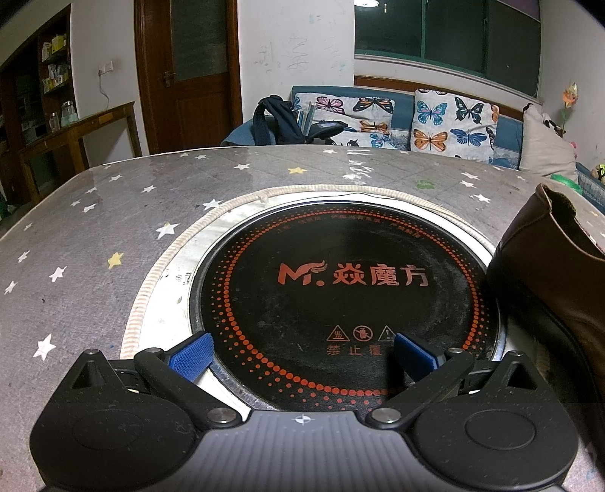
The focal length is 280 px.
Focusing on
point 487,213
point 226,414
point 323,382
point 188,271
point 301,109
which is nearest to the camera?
point 226,414

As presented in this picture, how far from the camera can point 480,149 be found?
1411 mm

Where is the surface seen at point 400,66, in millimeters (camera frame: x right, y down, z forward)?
(827, -1716, 1856)

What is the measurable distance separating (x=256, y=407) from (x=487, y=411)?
0.107m

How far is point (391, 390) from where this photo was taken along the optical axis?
0.436 feet

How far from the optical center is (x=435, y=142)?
4.735ft

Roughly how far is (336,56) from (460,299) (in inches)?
75.34

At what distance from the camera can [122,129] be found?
5.860 feet

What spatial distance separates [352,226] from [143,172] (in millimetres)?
362

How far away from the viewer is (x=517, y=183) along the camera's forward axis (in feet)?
1.232

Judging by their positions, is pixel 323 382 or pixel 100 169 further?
pixel 100 169

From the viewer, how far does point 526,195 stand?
33.7 cm

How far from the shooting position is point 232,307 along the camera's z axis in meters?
0.180

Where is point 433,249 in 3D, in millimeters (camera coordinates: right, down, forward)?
(113, -15, 228)

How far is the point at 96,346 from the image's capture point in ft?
0.471

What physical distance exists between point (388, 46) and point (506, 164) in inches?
56.87

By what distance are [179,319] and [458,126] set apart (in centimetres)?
184.3

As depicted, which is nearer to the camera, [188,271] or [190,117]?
[188,271]

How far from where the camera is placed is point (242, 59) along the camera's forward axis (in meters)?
1.501

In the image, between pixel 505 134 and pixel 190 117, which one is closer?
pixel 505 134

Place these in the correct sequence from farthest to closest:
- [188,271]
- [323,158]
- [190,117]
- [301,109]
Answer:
[190,117] → [301,109] → [323,158] → [188,271]

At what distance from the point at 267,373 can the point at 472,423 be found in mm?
112

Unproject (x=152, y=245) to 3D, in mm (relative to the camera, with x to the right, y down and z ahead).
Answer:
(-139, -19, 231)
